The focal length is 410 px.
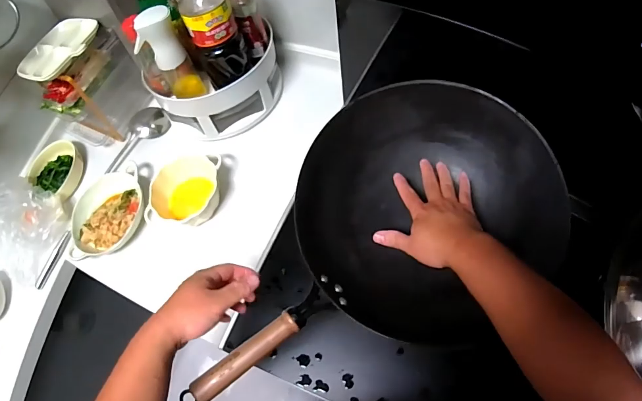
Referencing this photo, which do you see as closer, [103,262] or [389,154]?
[389,154]

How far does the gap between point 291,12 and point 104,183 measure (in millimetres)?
506

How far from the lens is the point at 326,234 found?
1.723 feet

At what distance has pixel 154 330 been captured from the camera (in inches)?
13.91

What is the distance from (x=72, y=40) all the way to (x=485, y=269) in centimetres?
79.4

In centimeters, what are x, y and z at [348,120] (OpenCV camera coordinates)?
(3.8, -11.3, 56.3)

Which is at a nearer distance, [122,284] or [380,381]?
[380,381]

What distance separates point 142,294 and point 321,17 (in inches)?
24.95

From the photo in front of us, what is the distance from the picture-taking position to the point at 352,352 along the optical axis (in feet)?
1.949

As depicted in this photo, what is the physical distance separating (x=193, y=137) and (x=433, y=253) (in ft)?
1.807

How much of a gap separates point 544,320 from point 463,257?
0.118 metres

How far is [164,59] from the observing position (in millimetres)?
600

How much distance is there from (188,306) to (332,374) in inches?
11.61

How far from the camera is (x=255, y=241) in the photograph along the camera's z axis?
2.235 feet

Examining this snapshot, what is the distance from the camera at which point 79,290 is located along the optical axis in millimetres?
1248

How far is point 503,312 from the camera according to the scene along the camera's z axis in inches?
13.90

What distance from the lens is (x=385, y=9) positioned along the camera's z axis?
2.929 ft

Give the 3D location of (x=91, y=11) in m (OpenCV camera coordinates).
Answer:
(-0.426, -0.375, 0.617)

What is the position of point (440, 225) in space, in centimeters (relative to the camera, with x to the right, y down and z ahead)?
(13.9, 2.7, 45.9)

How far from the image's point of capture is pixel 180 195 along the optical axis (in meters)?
0.718
